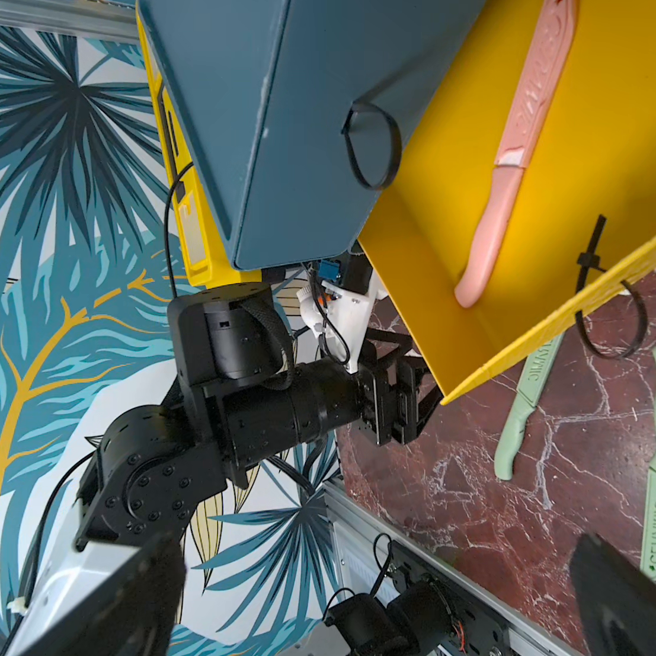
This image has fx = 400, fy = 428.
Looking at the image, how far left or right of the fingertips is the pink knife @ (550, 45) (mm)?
84 mm to the right, roughly.
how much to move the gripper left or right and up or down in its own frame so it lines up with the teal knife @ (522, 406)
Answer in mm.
You'd move 127 mm to the right and 124 mm down.
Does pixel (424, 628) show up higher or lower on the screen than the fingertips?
Pixel (424, 628) is lower in the picture.
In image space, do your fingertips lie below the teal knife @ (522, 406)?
Yes.
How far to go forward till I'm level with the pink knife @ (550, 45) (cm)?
It's 16.6 cm.
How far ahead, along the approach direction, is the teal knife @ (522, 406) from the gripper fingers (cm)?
Around 21.7 cm to go.
